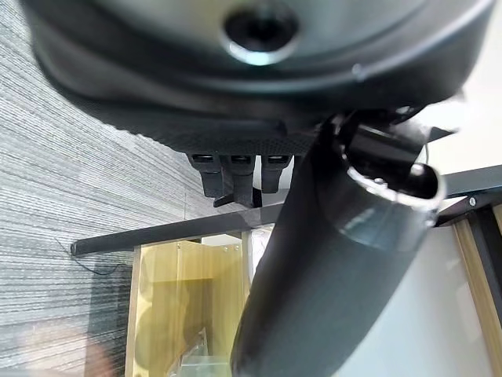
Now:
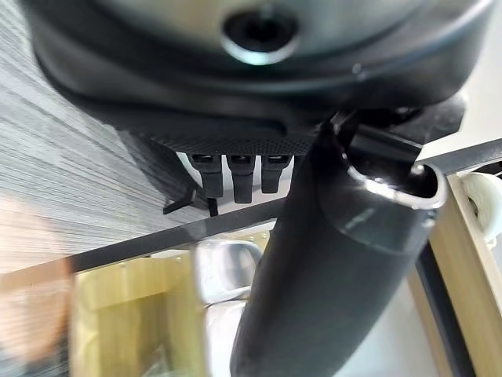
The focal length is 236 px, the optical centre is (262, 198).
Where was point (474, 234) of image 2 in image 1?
out of view
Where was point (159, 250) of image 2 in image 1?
[217, 232]
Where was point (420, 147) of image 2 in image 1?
on the gripper
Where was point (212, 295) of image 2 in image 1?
hidden
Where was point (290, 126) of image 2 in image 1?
on the gripper
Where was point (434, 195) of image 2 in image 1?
on the gripper
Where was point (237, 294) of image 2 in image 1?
hidden
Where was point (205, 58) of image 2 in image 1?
on the gripper
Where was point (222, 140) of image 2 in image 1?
on the gripper
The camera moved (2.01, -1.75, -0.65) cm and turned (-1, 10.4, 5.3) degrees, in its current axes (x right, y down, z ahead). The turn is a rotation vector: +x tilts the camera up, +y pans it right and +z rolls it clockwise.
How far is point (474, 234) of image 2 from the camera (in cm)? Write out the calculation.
Same point in image 1: out of view, so can't triangulate
Estimated depth ~ 26.4 cm
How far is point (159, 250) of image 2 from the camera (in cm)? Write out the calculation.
Same point in image 1: (217, 232)
Lens distortion: small
Corrected for the turn = (217, 232) rotated by (1, -10.4, -5.3) degrees = (174, 236)
Parallax in x = 174 - 159 = 15 px
Pixels from centre = 174 - 262 = -88 px
Depth = (focal length * move right - pixels from centre * move ahead) / parallax = (236 * 2.01 - (-88) * (-0.65)) / 15 = (474.36 - 57.2) / 15 = 417.16 / 15 = 27.8 cm
